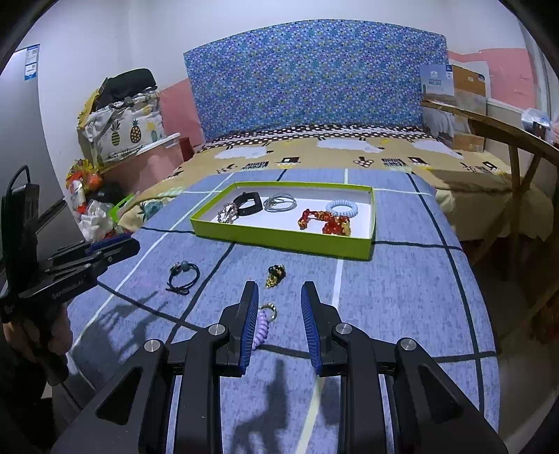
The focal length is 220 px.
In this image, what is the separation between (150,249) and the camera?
33.6 centimetres

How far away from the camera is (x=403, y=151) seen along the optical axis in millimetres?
828

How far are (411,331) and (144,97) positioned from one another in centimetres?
141.2

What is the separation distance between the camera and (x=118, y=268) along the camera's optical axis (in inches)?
11.87

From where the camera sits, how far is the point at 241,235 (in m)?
0.30

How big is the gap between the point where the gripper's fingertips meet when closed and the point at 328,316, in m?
0.05

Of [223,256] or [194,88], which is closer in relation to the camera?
[223,256]

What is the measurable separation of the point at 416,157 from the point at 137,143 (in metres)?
1.39

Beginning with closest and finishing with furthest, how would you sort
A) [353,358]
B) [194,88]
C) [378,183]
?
1. [353,358]
2. [378,183]
3. [194,88]

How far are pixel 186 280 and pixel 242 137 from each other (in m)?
1.36

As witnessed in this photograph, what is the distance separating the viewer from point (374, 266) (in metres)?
0.24

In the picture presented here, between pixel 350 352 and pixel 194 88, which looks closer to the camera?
pixel 350 352

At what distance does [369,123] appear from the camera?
1256 mm

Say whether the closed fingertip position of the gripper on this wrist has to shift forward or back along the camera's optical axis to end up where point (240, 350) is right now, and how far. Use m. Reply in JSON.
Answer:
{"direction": "back", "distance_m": 0.060}

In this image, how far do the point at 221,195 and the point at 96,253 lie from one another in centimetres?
28.4

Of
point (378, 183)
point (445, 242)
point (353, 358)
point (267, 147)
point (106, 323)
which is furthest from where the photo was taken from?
point (267, 147)

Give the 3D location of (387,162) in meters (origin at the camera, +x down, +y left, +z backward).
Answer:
(-0.272, -0.415, -0.710)

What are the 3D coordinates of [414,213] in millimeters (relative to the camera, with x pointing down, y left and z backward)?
(-36, -231, -309)

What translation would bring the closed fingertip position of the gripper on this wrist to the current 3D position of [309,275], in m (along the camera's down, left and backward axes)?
(0.011, -0.036, -0.116)

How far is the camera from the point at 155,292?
0.25 metres

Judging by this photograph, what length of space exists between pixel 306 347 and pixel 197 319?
0.395ft

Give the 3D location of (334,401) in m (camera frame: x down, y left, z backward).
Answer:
(0.130, -0.044, -0.126)

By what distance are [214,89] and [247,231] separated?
1527 millimetres

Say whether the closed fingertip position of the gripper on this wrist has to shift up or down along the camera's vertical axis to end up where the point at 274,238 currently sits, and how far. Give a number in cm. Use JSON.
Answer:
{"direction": "up", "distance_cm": 3.1}

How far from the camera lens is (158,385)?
0.160 ft

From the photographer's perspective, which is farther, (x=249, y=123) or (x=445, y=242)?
(x=249, y=123)

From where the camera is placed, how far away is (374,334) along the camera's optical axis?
0.17 metres
